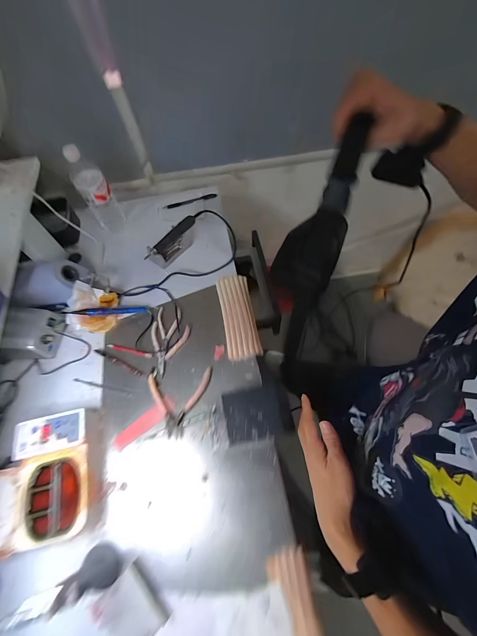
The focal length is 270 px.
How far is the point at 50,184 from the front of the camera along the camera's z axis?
2.792ft

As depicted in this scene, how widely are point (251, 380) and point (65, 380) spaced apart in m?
0.398

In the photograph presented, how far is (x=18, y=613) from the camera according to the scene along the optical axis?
12.44 inches

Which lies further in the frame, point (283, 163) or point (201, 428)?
point (283, 163)

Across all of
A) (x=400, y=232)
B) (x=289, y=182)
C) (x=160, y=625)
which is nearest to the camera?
(x=160, y=625)

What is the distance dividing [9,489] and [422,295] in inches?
41.80

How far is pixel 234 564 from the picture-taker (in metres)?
0.439

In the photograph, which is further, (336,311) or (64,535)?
(336,311)

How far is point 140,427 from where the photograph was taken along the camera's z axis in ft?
1.782

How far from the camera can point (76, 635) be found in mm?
408

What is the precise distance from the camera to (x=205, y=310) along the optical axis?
687 millimetres

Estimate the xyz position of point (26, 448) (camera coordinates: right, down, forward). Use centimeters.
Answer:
(-36.0, 22.2, 46.6)

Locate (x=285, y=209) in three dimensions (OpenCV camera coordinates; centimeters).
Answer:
(20.3, -47.2, 119.3)

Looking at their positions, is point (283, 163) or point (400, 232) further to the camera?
point (400, 232)

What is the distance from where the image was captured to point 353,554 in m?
0.302

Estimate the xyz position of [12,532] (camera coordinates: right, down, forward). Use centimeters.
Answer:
(-35.0, 33.2, 42.6)

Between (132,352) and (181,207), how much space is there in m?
0.470

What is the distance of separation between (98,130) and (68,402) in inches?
45.16

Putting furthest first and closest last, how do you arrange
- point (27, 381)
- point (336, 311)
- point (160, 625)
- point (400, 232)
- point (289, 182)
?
point (400, 232) → point (289, 182) → point (336, 311) → point (27, 381) → point (160, 625)

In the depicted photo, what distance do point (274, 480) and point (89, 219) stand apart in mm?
825

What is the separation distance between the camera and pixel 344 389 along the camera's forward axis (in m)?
0.744

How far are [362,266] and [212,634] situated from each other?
1.653 m

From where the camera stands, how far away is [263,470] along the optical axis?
1.613 feet
